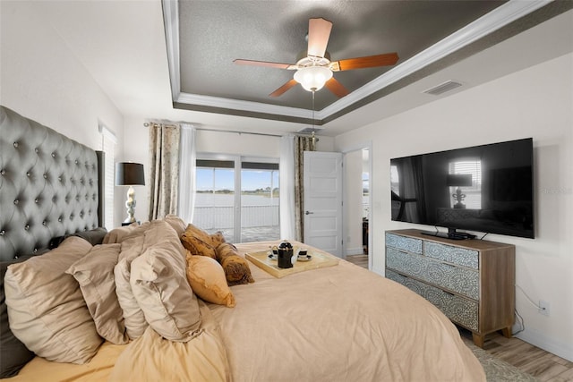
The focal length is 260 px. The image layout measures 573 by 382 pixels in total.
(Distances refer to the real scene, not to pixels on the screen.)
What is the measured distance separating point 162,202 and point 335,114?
3.08 m

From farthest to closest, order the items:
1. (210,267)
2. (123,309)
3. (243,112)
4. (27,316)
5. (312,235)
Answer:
(312,235) > (243,112) > (210,267) > (123,309) > (27,316)

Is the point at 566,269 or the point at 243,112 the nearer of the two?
the point at 566,269

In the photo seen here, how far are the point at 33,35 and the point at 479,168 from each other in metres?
3.69

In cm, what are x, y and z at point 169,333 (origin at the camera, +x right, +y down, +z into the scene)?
(-51, 62, 113)

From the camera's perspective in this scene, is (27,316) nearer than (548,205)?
Yes

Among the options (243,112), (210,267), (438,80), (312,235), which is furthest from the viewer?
(312,235)

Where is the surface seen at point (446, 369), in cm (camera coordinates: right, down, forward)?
(83, 93, 134)

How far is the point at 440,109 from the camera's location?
323 centimetres

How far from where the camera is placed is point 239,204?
488cm

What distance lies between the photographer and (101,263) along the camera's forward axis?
121 cm

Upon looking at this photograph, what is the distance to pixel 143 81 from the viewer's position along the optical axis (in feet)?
9.04

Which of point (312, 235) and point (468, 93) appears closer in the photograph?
point (468, 93)

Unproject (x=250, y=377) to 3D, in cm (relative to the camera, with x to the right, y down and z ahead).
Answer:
(-15, 77, 108)

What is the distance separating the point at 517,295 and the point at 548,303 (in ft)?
0.69

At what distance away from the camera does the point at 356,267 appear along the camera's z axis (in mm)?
2221

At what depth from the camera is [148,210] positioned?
4102 millimetres

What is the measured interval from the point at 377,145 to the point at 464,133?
1389 millimetres

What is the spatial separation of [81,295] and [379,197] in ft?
12.8

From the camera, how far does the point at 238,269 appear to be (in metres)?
1.87

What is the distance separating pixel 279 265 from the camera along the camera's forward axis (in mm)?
2154

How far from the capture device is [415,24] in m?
2.16

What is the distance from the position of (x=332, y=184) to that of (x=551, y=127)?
320cm
